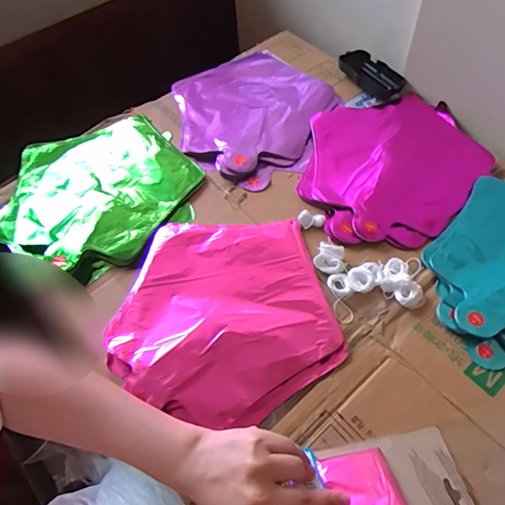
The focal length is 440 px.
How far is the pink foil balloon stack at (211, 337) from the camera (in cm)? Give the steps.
Endpoints: (104, 348), (348, 348)
Physical span ≈ 26.3 cm
Span in the image = 348 - 104 = 244 px
Depth = focal length × physical span / span in the image = 440 × 26.3 / 244 = 47.4 cm
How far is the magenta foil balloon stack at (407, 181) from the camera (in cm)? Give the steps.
Endpoints: (303, 171), (491, 171)
Physical span ≈ 24.7 cm
Span in the image = 491 - 303 = 188 px
Depth = focal length × physical span / span in the image = 440 × 24.7 / 188 = 57.8 cm
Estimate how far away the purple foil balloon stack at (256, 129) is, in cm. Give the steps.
Endpoints: (172, 86), (309, 160)
Physical span ≈ 23.0 cm
Span in the image = √((309 - 172)² + (160 - 86)²) = 156 px
Depth = focal length × physical span / span in the image = 440 × 23.0 / 156 = 64.9 cm
